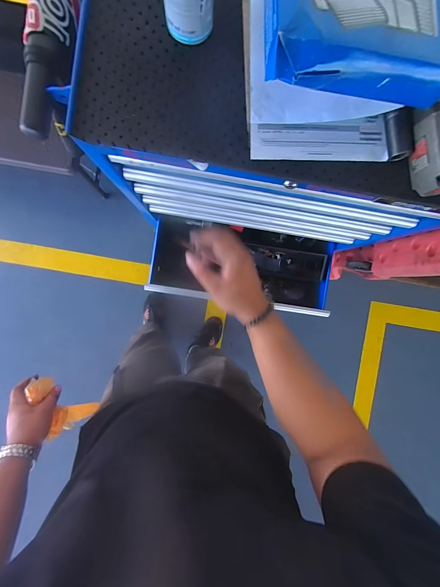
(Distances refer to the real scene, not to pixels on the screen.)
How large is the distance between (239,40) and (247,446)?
0.648m

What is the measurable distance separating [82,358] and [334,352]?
1417 millimetres

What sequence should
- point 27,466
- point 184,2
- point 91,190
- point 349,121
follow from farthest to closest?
point 91,190 → point 27,466 → point 349,121 → point 184,2

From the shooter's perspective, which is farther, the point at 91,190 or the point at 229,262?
the point at 91,190

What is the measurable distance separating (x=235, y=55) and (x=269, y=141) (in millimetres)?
132

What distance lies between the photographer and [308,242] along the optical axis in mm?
905

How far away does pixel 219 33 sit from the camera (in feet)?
1.248

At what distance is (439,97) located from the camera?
318mm

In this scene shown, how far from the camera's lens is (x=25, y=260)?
1.322 metres

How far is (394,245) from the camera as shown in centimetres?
71.8

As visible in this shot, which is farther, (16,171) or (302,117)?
(16,171)

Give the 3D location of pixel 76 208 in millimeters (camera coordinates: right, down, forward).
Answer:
(-732, -433, 1340)

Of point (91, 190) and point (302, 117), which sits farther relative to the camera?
point (91, 190)

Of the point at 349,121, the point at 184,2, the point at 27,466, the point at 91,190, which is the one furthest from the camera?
the point at 91,190

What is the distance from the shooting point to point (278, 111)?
1.259 ft

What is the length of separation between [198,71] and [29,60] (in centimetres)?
25.7

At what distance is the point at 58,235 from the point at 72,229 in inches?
3.00

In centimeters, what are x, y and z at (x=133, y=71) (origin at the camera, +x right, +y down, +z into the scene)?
(-12.3, -31.6, 37.5)

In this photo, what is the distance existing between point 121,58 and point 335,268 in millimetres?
991

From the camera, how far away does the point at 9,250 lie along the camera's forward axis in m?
1.306

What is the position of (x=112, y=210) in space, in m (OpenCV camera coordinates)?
(-0.557, -0.431, 1.370)

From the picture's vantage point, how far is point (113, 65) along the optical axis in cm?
37.3

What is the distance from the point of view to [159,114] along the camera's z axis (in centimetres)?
37.8
